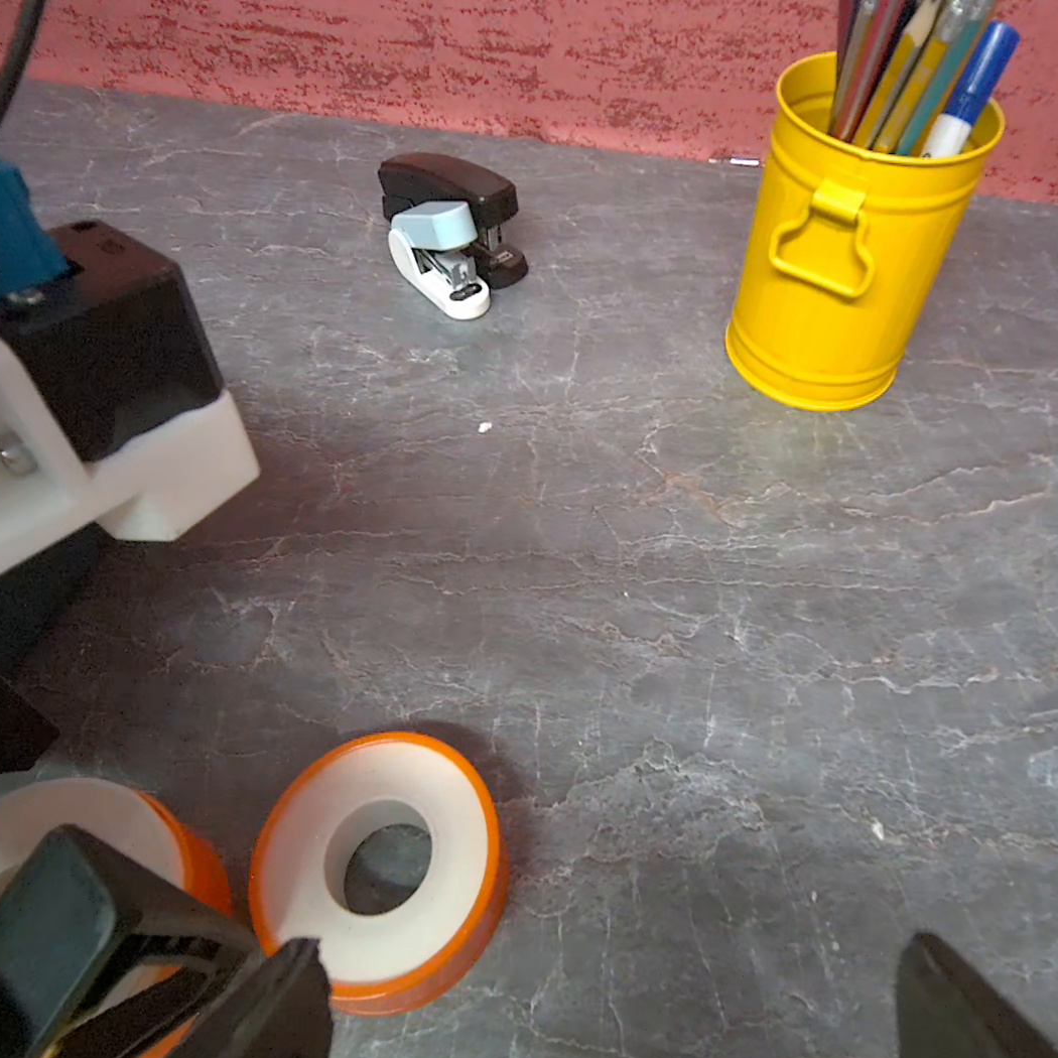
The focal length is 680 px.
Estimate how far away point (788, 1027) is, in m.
0.199
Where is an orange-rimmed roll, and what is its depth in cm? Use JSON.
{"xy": [396, 954], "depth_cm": 18.3}
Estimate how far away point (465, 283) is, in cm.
37.2
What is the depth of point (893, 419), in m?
0.345
